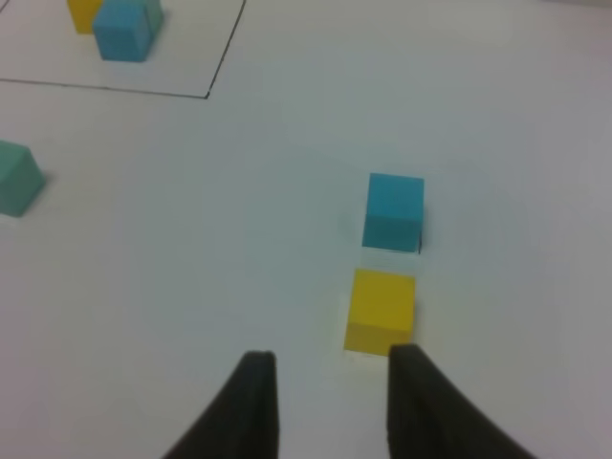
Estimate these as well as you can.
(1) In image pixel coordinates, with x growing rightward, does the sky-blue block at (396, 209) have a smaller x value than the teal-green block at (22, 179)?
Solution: No
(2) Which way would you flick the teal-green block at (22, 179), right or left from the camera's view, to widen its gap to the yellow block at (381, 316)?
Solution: Left
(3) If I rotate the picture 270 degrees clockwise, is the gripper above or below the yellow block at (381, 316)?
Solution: Below
